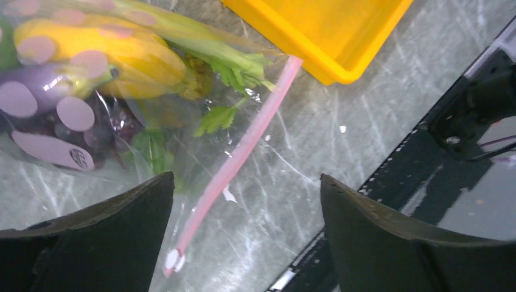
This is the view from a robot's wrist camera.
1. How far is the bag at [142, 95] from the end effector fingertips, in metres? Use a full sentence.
The separation between the fingertips and the bag at [142, 95] measures 0.135 m.
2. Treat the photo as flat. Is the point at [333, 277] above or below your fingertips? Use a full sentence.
In the photo, the point at [333, 277] is below the fingertips.
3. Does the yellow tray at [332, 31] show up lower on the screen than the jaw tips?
No.
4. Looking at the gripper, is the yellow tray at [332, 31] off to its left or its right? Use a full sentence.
The side of the gripper that the yellow tray at [332, 31] is on is the right.
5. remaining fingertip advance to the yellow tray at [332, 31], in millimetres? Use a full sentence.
Only counting the approach direction, the yellow tray at [332, 31] is forward of the fingertip plane by 285 mm.
